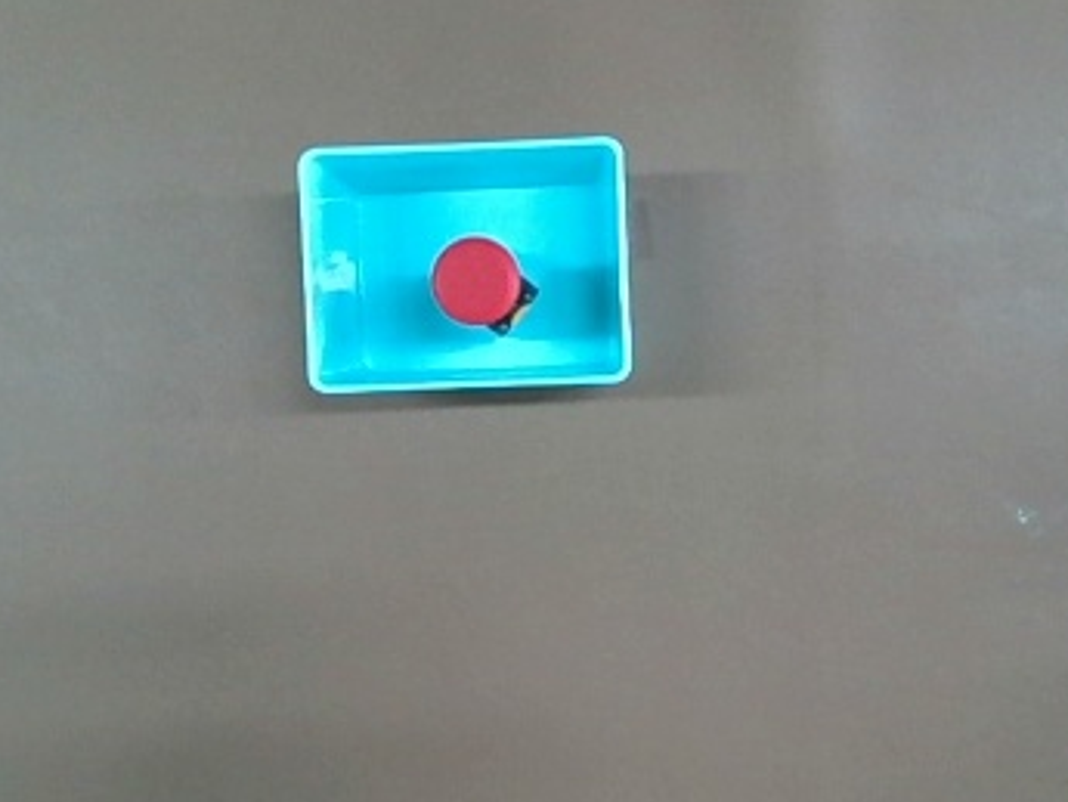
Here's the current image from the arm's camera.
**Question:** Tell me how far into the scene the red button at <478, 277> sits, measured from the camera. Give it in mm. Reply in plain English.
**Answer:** The camera sees the red button at <478, 277> at a depth of 522 mm.

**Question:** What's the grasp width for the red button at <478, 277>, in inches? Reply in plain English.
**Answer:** A gripper closing on the red button at <478, 277> needs an opening of about 1.5 in.

